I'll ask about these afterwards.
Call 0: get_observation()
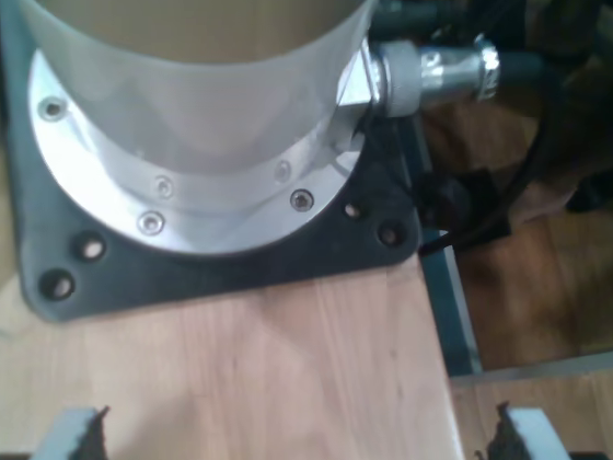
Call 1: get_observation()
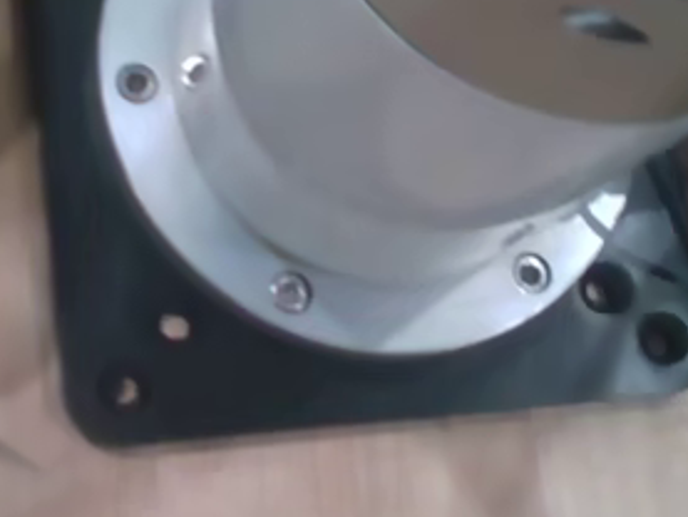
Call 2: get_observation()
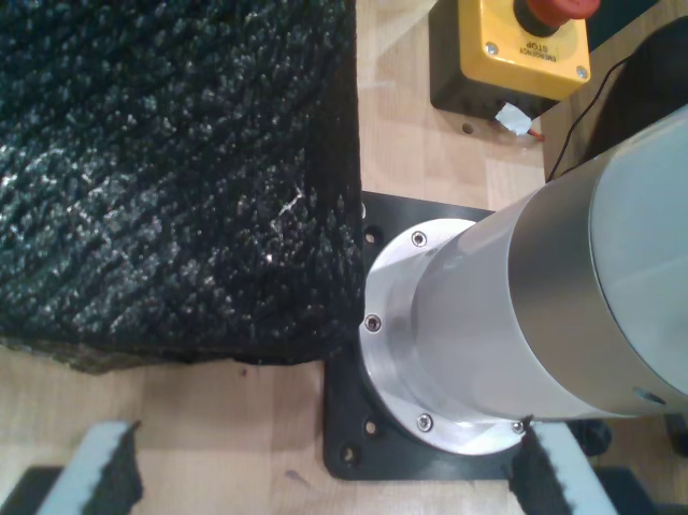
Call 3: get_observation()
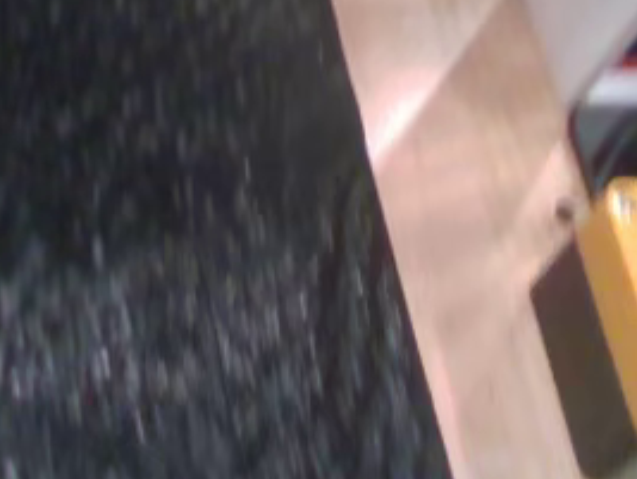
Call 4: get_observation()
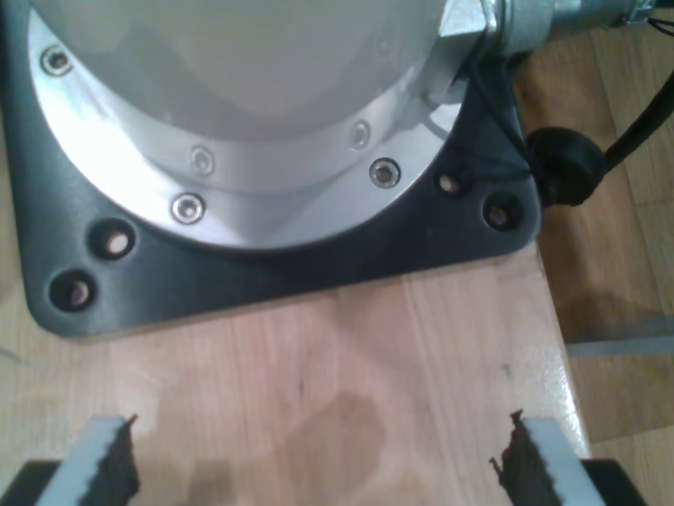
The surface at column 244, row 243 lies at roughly 17.1 cm from the camera.
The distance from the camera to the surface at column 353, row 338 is 18.3 cm.
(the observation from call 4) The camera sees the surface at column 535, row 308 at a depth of 18.9 cm.
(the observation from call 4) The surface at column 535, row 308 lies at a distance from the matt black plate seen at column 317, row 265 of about 6.5 cm.
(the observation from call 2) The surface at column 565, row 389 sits 22.8 cm from the camera.
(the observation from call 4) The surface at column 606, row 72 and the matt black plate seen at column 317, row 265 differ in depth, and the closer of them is the matt black plate seen at column 317, row 265.
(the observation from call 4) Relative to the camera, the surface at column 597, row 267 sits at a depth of 94.0 cm.
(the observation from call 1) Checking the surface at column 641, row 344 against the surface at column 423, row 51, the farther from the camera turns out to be the surface at column 641, row 344.
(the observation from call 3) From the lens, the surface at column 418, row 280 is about 45.5 cm away.
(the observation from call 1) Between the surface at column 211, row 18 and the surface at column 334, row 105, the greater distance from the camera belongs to the surface at column 211, row 18.
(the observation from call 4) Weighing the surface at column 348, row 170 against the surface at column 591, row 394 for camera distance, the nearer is the surface at column 348, row 170.
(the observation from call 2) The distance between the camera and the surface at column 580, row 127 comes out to 103.5 cm.
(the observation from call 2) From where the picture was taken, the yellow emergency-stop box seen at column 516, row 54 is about 34.0 cm away.
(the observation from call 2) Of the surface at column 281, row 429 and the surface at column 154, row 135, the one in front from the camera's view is the surface at column 154, row 135.
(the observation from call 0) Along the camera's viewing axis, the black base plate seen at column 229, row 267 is 24.2 cm out.
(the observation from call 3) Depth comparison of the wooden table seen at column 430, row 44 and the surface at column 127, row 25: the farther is the wooden table seen at column 430, row 44.
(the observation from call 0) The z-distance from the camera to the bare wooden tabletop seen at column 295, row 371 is 24.1 cm.
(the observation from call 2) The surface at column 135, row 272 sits 20.4 cm from the camera.
